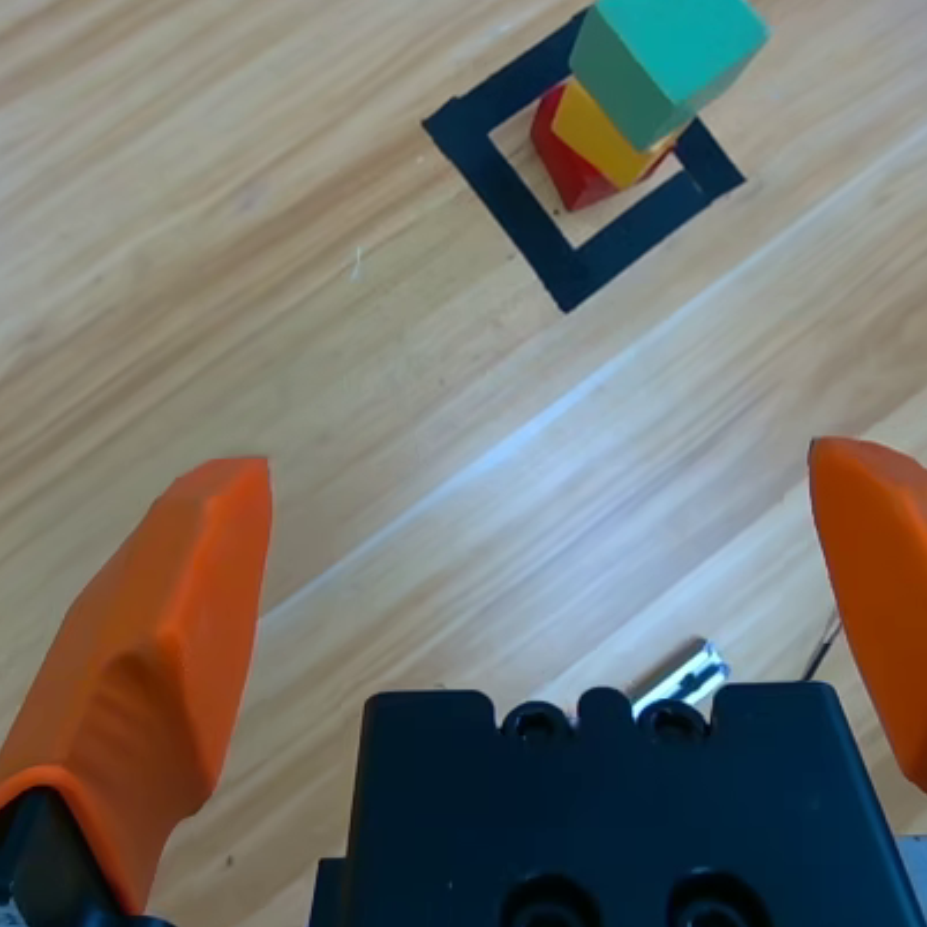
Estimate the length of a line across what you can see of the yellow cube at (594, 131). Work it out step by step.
Physical size ≈ 4.2 cm
Opposite edges: (558, 113), (656, 164)
Apparent size = √((656 − 558)² + (164 − 113)²) = 110 px
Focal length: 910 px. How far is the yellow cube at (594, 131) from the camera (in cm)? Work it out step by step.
Distance from the camera = focal length × physical size ÷ apparent size = 910 × 4.2 ÷ 110 = 34.7 cm
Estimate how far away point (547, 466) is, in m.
0.380
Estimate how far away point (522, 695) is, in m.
0.371
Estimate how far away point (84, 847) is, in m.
0.081
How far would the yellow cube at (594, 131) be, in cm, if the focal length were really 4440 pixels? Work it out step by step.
Distance from the camera = focal length × physical size ÷ apparent size = 4440 × 4.2 ÷ 110 = 169.5 cm
